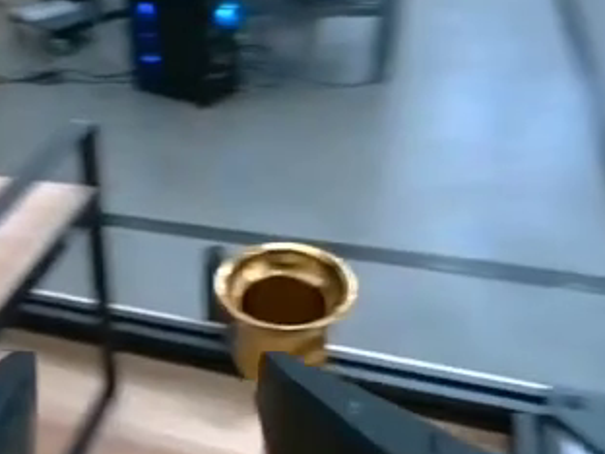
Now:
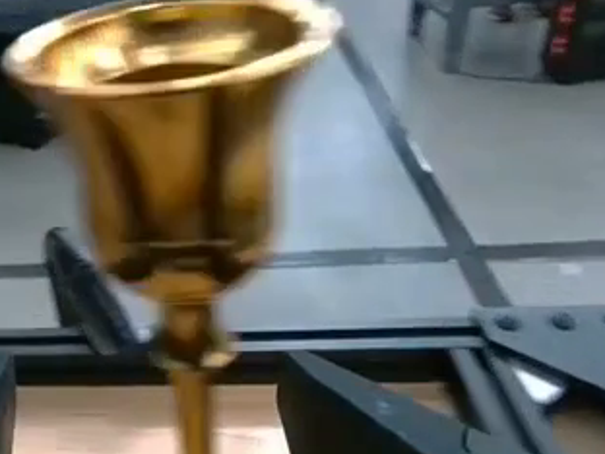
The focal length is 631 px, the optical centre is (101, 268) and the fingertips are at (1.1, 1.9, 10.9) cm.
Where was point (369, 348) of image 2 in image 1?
[441, 394]
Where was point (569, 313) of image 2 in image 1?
out of view
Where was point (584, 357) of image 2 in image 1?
out of view
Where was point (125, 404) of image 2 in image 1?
[241, 393]
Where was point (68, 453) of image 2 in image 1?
[193, 421]
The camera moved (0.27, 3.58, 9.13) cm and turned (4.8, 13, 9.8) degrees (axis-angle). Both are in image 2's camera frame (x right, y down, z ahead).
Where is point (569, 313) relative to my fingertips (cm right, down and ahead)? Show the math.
Same point in image 1: out of view, so can't triangulate
Depth by eye ~ 24.9 cm
Right of the camera ~ 18.7 cm
Down from the camera ~ 1.8 cm
Offset = (right, down, depth) - fingertips = (18.7, 1.8, 24.9) - (1.1, 1.9, 10.9) = (17.6, -0.1, 14.0) cm
Between the fingers? no
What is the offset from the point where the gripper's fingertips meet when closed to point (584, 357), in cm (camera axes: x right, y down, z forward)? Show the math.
Same point in image 1: out of view, so can't triangulate
Depth by eye ~ 22.9 cm
Right of the camera ~ 17.8 cm
Down from the camera ~ 3.3 cm
Offset = (right, down, depth) - fingertips = (17.8, 3.3, 22.9) - (1.1, 1.9, 10.9) = (16.7, 1.4, 12.0) cm
Between the fingers? no
